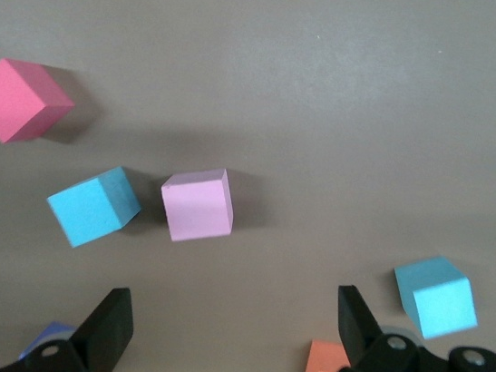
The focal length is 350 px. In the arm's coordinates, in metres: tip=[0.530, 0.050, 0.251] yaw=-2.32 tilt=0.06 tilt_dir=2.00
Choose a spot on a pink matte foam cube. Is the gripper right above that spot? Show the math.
Pink matte foam cube: pixel (197, 197)
Where the gripper would land: (252, 177)
Offset right in the picture ≈ -0.055 m
Offset up in the picture ≈ -0.009 m
Picture right, in the arm's axes = (cos(yaw), sin(yaw)) = (cos(-2.32), sin(-2.32)) = (-0.681, -0.732)
Picture up, in the arm's axes = (-sin(yaw), cos(yaw)) = (0.732, -0.681)
Move = offset right × picture right + offset up × picture up = -0.055 × (-0.681, -0.732) + (-0.009) × (0.732, -0.681) = (0.031, 0.046) m
Goal = tip + move = (0.530, 0.050) + (0.031, 0.046) = (0.561, 0.096) m
Distance to move = √(0.031² + 0.046²) = 0.055 m
Lined up (within 0.02 m)? 0.055 ≥ 0.02, so no
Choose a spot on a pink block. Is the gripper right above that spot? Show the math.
Pink block: pixel (17, 100)
Where the gripper would land: (252, 177)
Offset right in the picture ≈ -0.229 m
Offset up in the picture ≈ 0.092 m
Picture right, in the arm's axes = (cos(yaw), sin(yaw)) = (cos(-2.32), sin(-2.32)) = (-0.681, -0.732)
Picture up, in the arm's axes = (-sin(yaw), cos(yaw)) = (0.732, -0.681)
Move = offset right × picture right + offset up × picture up = -0.229 × (-0.681, -0.732) + 0.092 × (0.732, -0.681) = (0.223, 0.105) m
Goal = tip + move = (0.530, 0.050) + (0.223, 0.105) = (0.753, 0.155) m
Distance to move = √(0.223² + 0.105²) = 0.246 m
Lined up (within 0.02 m)? 0.246 ≥ 0.02, so no
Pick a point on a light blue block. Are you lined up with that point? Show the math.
Light blue block: pixel (434, 288)
Where the gripper would land: (252, 177)
Offset right in the picture ≈ 0.198 m
Offset up in the picture ≈ -0.114 m
Picture right, in the arm's axes = (cos(yaw), sin(yaw)) = (cos(-2.32), sin(-2.32)) = (-0.681, -0.732)
Picture up, in the arm's axes = (-sin(yaw), cos(yaw)) = (0.732, -0.681)
Move = offset right × picture right + offset up × picture up = 0.198 × (-0.681, -0.732) + (-0.114) × (0.732, -0.681) = (-0.218, -0.067) m
Goal = tip + move = (0.530, 0.050) + (-0.218, -0.067) = (0.312, -0.017) m
Distance to move = √((-0.218)² + (-0.067)²) = 0.228 m
Lined up (within 0.02 m)? 0.228 ≥ 0.02, so no
